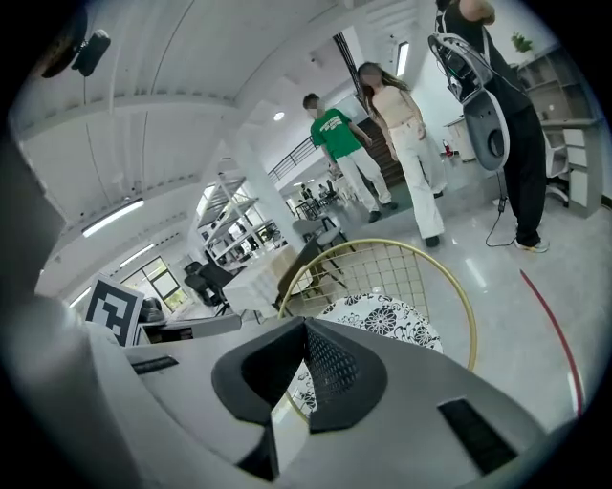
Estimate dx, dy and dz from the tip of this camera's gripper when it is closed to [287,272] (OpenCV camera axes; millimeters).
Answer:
(-110, 121, 754)

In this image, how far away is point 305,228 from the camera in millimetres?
1769

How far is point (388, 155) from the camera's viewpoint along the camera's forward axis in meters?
3.233

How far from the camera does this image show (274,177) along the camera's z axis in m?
7.472

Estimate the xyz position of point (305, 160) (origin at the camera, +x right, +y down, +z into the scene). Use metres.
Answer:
(-0.053, -3.986, 6.360)

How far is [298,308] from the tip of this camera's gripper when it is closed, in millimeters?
1504

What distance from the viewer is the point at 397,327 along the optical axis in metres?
0.306

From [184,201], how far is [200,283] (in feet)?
8.192

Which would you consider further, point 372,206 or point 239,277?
point 372,206

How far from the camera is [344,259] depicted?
6.178 feet

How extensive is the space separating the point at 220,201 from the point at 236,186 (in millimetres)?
454

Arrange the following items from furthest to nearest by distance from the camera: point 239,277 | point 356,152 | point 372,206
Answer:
point 372,206, point 356,152, point 239,277

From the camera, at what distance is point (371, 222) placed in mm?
1760

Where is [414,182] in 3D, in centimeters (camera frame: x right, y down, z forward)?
(91.9, -52.2, 101.1)

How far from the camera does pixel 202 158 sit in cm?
220.5

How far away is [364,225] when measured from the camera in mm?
1794

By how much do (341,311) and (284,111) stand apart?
7.614 meters

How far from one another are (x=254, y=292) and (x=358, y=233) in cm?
145.8

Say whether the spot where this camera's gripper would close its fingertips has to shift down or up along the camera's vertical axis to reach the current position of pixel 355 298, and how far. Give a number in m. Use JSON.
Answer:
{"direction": "down", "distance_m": 0.109}

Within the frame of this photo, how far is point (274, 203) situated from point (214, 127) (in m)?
1.686

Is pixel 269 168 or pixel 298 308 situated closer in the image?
pixel 298 308

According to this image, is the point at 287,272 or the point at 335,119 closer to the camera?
the point at 287,272

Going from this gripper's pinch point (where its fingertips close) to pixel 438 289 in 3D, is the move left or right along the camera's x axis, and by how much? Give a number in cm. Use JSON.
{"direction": "right", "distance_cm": 87.9}

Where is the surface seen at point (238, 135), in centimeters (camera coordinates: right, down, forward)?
(-103.9, -166.7, 178.0)

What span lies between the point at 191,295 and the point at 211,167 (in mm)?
4613

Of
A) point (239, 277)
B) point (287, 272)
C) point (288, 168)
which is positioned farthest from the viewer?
point (288, 168)

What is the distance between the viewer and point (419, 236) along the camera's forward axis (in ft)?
4.385
